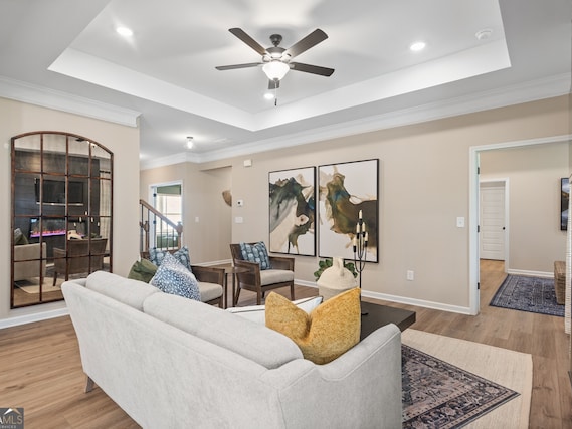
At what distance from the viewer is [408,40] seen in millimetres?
3073

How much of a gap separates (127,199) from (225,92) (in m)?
1.86

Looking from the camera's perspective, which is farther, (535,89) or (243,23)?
(535,89)

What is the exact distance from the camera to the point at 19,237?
3365 millimetres

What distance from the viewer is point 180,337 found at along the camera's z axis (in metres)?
1.11

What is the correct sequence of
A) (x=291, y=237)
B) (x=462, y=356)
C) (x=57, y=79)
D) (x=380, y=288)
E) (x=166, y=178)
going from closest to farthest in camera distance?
1. (x=462, y=356)
2. (x=57, y=79)
3. (x=380, y=288)
4. (x=291, y=237)
5. (x=166, y=178)

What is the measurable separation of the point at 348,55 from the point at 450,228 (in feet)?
7.54

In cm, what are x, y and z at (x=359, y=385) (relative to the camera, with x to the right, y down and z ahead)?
(25, 57, 112)

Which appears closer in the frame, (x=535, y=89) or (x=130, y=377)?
(x=130, y=377)

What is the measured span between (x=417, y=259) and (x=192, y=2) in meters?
3.64

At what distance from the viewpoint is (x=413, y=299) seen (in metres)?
4.23

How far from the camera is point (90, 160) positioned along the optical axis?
387 cm

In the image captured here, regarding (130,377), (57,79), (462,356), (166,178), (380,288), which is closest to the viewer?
(130,377)

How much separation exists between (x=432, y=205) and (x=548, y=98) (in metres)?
1.54

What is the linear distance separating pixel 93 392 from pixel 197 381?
1603 millimetres

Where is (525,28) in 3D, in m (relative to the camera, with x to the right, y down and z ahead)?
(1.76, -1.37, 2.47)

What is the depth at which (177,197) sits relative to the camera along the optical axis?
9021 mm

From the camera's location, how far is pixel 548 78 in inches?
131

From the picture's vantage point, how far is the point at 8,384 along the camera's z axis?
223 centimetres

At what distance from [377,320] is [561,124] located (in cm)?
289

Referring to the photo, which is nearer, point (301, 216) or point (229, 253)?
point (301, 216)

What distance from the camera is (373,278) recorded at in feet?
15.0

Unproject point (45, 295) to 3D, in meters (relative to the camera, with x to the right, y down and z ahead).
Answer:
(-2.61, 0.88, 3.56)
